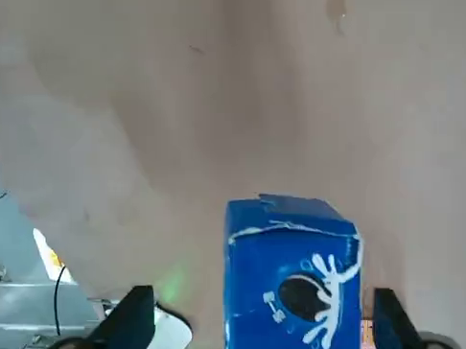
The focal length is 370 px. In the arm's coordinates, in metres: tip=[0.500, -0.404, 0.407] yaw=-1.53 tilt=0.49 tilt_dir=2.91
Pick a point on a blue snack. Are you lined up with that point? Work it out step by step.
Blue snack: pixel (291, 296)
Where the gripper would land: (265, 292)
Offset right in the image ~ 0.012 m
Offset up in the image ~ 0.005 m
Image right, in the arm's axes = (cos(yaw), sin(yaw)) = (cos(-1.53), sin(-1.53)) = (0.041, -0.999)
Image up, in the arm's axes = (-sin(yaw), cos(yaw)) = (0.999, 0.041)
Move = offset right * image right + offset up * image up = 0.012 * (0.041, -0.999) + 0.005 * (0.999, 0.041) = (0.005, -0.012) m
Goal = tip + move = (0.500, -0.404) + (0.005, -0.012) = (0.505, -0.416) m
Length of the move = sqrt(0.005**2 + (-0.012)**2) = 0.013 m
Lined up (within 0.02 m)? 0.013 < 0.02, so yes
